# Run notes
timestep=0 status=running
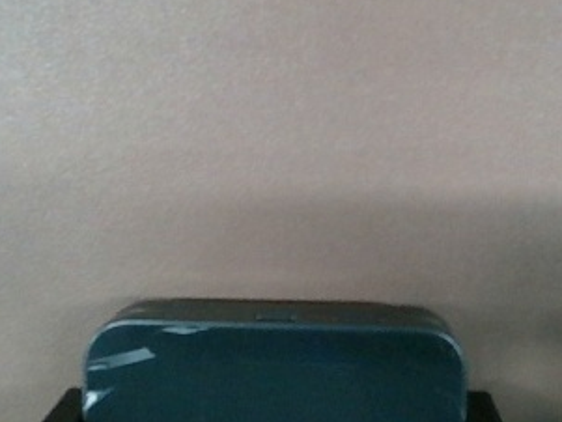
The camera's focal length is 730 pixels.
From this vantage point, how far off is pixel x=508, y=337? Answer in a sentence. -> Pixel x=508, y=337 has a depth from the camera of 0.157 m.
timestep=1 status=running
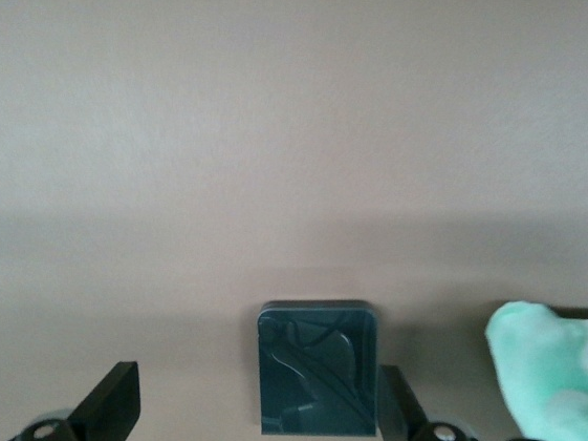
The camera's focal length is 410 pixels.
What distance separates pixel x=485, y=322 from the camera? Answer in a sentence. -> The depth of pixel x=485, y=322 is 0.247 m.
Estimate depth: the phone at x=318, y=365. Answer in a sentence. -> Relative to the camera, the phone at x=318, y=365 sits at a depth of 0.242 m.
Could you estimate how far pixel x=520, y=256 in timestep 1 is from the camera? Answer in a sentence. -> Seen from the camera, pixel x=520, y=256 in timestep 1 lies at a depth of 0.242 m.
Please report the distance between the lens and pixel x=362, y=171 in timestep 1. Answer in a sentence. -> The distance between the camera and pixel x=362, y=171 in timestep 1 comes out to 0.244 m.
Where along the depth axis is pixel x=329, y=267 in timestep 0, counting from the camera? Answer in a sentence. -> Pixel x=329, y=267 in timestep 0 sits 0.158 m from the camera.
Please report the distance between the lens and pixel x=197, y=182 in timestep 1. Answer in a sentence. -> The distance from the camera to pixel x=197, y=182 in timestep 1 is 0.251 m.
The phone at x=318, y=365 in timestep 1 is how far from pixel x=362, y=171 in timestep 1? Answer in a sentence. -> The 3D distance between pixel x=362, y=171 in timestep 1 and the phone at x=318, y=365 in timestep 1 comes to 0.119 m.
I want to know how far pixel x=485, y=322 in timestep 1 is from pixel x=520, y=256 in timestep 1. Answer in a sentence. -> The actual distance between pixel x=485, y=322 in timestep 1 and pixel x=520, y=256 in timestep 1 is close to 0.045 m.
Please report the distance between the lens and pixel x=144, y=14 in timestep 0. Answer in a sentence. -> Measured from the camera, pixel x=144, y=14 in timestep 0 is 0.155 m away.
